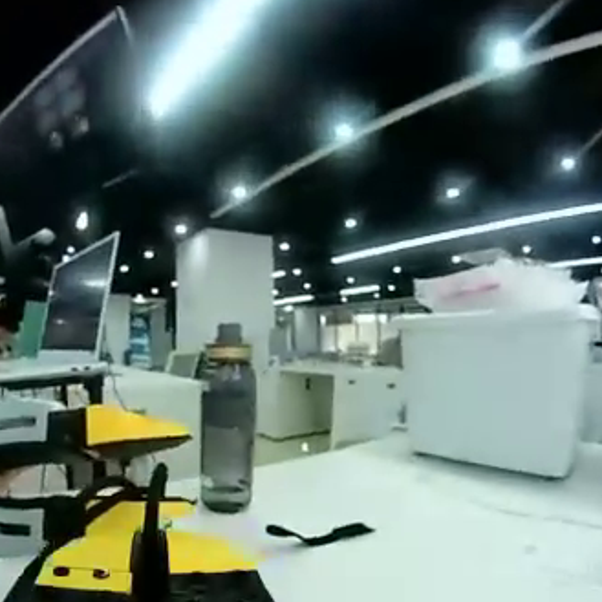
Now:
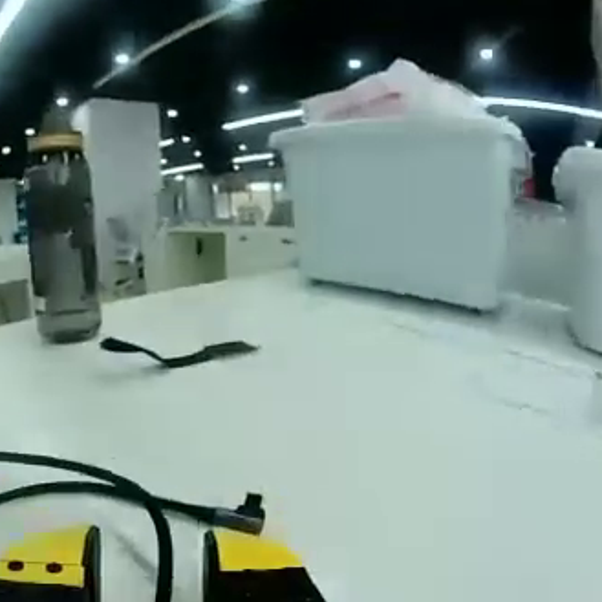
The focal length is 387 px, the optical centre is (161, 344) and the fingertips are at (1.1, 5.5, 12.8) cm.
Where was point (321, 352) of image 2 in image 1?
[419, 534]
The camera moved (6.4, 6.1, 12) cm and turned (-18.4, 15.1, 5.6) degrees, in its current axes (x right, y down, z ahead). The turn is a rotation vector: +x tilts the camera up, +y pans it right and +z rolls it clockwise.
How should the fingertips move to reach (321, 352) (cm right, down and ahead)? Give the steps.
In image 1: (419, 534)
Lens distortion: too large to triangulate
Depth by eye ~ 33.1 cm
Right of the camera ~ 14.6 cm
Down from the camera ~ 0.7 cm
From the fingertips = (right, down, depth) - fingertips = (14.6, 0.7, 33.1) - (1.1, 5.5, 12.8) = (13.5, -4.8, 20.3) cm
Would the fingertips close on that exact spot? no
